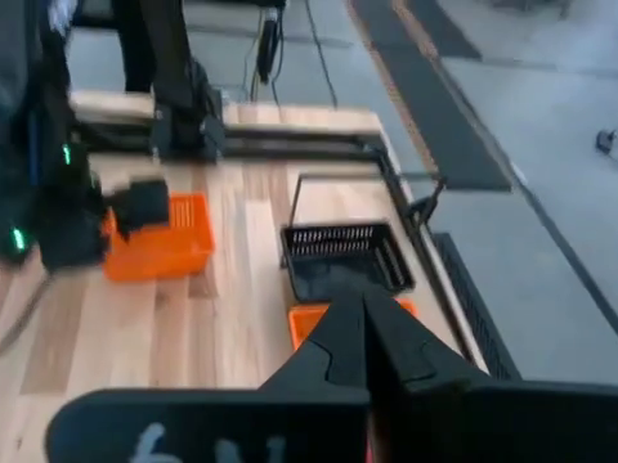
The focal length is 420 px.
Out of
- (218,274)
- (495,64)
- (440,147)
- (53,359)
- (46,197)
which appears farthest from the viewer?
(495,64)

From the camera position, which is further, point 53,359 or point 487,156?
point 487,156

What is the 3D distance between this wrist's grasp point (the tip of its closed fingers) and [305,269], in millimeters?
475

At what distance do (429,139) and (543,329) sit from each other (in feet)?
4.381

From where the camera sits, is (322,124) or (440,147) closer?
(322,124)

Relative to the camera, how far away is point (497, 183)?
2439 mm

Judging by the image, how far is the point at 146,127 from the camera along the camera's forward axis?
2.553 ft

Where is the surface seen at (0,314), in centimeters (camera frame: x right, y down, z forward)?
(-37.8, 10.2, 50.9)

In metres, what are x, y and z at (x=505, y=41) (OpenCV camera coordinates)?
(1.860, -1.799, 3.930)

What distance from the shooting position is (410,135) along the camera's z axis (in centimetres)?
259.3

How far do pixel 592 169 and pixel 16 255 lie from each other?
10.553ft

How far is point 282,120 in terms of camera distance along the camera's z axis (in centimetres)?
88.2

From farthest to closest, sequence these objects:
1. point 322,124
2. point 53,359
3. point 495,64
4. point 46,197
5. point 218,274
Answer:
point 495,64 → point 322,124 → point 218,274 → point 53,359 → point 46,197

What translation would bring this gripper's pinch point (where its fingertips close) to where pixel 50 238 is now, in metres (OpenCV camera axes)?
(-0.256, -0.013, 0.286)

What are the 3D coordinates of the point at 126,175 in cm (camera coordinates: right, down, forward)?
(-30.4, -9.3, 69.8)

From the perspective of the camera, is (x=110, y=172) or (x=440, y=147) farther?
(x=440, y=147)

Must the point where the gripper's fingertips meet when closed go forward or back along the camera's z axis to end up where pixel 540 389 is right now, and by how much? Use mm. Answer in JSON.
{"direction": "back", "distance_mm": 72}

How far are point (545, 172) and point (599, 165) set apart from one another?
504 millimetres

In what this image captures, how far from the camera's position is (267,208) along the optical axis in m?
0.708

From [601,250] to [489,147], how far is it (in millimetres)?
898

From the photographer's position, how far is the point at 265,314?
57.7 cm

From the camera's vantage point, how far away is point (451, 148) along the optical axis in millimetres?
2590

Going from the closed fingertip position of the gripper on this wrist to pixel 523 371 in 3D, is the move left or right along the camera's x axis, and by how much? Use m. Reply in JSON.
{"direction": "right", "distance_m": 0.818}

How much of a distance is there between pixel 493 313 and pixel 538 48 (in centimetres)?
337.5

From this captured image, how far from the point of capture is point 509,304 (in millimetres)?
1820

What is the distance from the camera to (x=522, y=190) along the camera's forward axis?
7.949 feet

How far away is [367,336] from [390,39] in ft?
12.646
